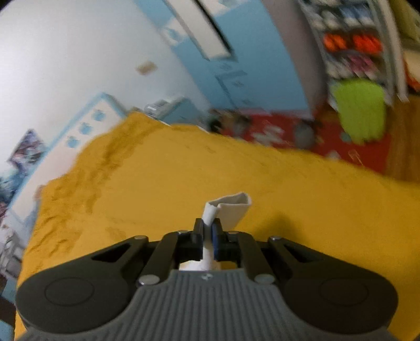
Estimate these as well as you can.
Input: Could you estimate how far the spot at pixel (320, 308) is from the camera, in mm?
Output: 40 mm or so.
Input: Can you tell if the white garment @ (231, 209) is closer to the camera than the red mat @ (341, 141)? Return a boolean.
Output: True
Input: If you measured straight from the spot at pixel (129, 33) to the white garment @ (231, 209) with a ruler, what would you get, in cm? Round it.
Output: Around 200 cm.
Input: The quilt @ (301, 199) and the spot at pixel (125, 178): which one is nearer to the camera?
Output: It's the quilt @ (301, 199).
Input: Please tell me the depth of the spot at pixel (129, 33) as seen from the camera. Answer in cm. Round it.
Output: The depth is 138 cm.
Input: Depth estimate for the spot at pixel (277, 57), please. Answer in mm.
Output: It's 974 mm away.
